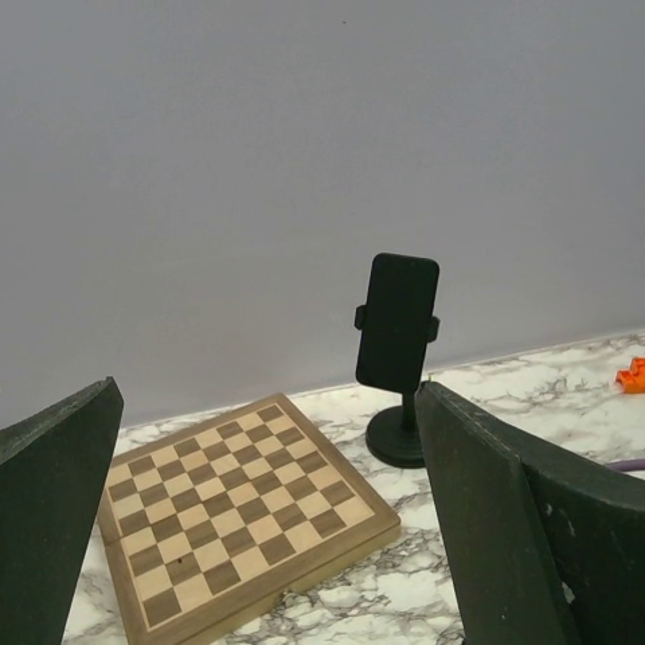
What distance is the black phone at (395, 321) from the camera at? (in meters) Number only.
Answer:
0.555
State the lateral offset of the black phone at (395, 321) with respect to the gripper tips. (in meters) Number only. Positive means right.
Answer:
+0.118
